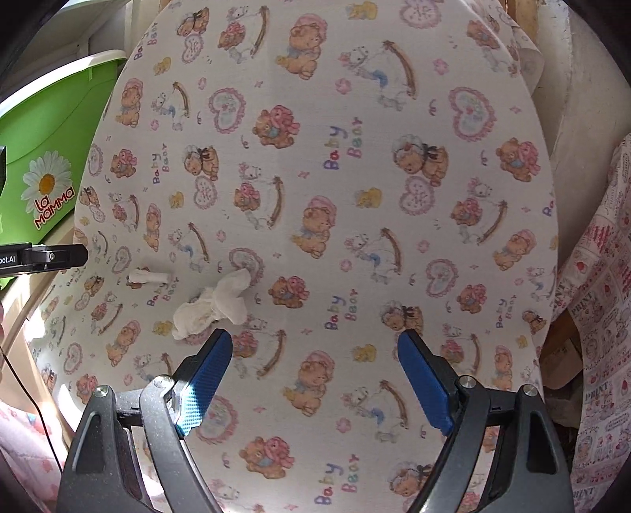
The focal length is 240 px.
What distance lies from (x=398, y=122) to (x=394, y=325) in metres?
0.153

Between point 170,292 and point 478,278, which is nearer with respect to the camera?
point 478,278

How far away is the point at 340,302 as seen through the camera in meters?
0.200

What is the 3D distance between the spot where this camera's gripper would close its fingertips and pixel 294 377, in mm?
52

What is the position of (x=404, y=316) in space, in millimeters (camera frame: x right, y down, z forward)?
(75, 43, 193)

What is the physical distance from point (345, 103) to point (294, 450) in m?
0.219

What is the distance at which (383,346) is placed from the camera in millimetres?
175

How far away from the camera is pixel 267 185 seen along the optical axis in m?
0.168

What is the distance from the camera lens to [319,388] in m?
0.151

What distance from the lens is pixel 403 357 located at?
105 mm

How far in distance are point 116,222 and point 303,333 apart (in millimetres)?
248

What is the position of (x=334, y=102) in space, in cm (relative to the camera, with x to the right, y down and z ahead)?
(1.2, -10.3, 12.7)

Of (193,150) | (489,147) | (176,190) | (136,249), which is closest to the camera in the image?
(489,147)

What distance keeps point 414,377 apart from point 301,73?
18.0 centimetres

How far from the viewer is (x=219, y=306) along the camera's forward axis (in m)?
0.174

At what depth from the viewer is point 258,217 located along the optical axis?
0.185 m

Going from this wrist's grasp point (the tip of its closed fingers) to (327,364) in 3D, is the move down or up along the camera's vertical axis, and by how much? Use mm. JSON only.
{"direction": "down", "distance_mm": 35}

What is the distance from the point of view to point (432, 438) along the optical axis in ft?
0.396

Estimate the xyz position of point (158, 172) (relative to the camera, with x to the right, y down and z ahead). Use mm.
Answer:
(-147, -88, 180)

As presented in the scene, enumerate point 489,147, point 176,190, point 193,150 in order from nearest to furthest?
point 489,147 → point 193,150 → point 176,190

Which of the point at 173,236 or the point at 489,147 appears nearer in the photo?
the point at 489,147

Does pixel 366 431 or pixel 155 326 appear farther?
pixel 155 326

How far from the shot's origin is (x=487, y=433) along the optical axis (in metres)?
0.115

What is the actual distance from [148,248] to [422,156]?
0.268 metres

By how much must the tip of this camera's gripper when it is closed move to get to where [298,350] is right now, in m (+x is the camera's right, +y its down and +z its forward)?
(-0.013, 0.026, 0.042)

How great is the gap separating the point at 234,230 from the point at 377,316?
5.51 inches

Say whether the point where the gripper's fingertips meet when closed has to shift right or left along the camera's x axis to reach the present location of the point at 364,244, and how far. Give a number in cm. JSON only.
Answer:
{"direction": "right", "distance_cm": 3.6}
